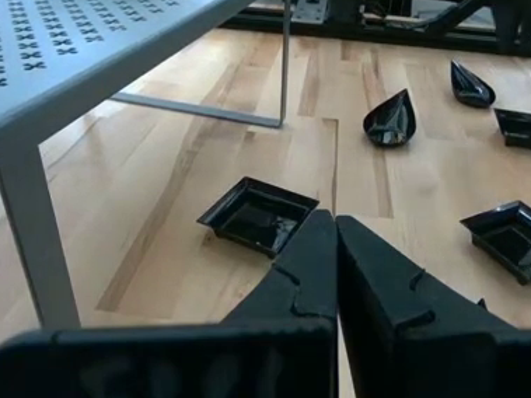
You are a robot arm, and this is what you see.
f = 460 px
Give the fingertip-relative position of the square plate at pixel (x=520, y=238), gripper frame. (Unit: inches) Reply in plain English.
To get to the square plate at pixel (x=520, y=238): 5.8 inches right, 4.3 inches down and 7.3 inches forward.
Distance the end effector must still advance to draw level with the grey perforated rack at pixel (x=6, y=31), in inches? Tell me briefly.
3.6 inches more.
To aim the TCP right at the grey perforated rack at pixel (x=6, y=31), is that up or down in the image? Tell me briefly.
Up, as the camera sees it.
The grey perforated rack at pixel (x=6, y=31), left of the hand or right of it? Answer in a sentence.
Pretty sure it's left.
